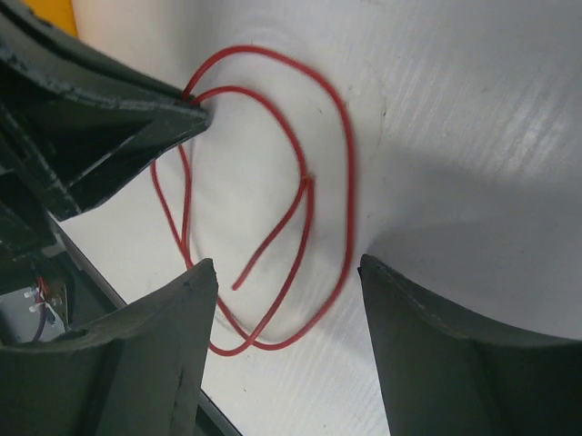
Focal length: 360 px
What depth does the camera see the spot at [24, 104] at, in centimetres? Close to 10.6 centimetres.
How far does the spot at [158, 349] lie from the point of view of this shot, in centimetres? Close to 8.4 centimetres.
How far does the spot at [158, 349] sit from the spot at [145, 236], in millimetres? Best guess: 204 millimetres.
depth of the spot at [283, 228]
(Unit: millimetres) About 185 millimetres.
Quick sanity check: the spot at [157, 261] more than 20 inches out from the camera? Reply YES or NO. NO
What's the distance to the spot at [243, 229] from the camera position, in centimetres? It's about 20.4 centimetres away.
